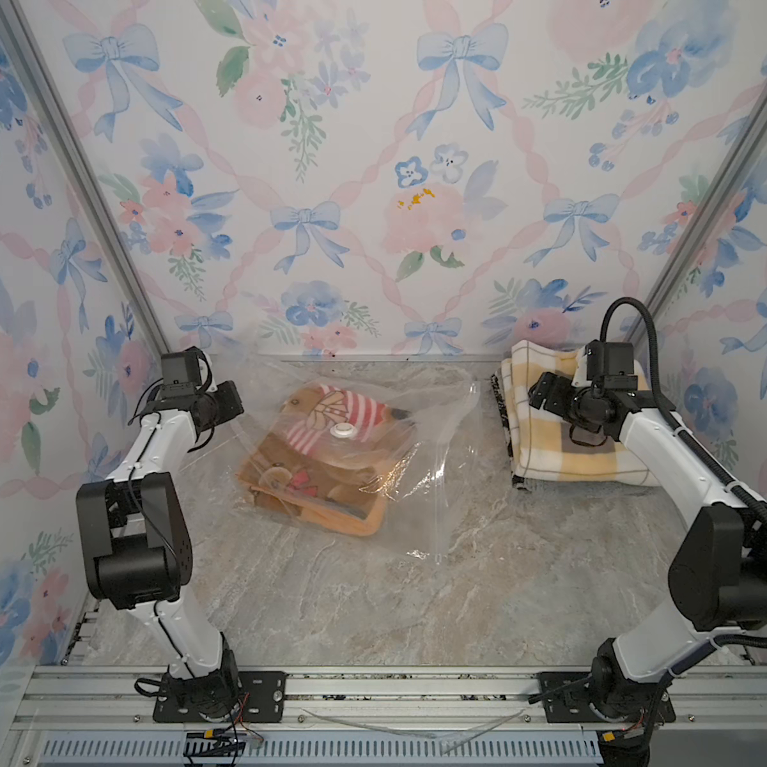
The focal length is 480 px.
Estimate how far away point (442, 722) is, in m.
0.74
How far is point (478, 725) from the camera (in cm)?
74.0
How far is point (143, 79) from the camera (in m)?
0.79
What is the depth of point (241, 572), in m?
0.89
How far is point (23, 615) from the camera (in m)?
0.76
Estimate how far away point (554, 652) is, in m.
0.81
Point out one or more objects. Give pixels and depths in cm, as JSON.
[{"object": "clear plastic vacuum bag", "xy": [374, 456], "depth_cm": 84.9}, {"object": "aluminium base rail", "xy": [334, 716], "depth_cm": 74.7}, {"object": "white round bag valve", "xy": [337, 430], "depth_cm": 92.5}]
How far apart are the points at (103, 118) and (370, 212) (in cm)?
49.7
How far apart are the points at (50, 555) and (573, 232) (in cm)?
117.4
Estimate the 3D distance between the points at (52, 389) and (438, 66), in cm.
84.7
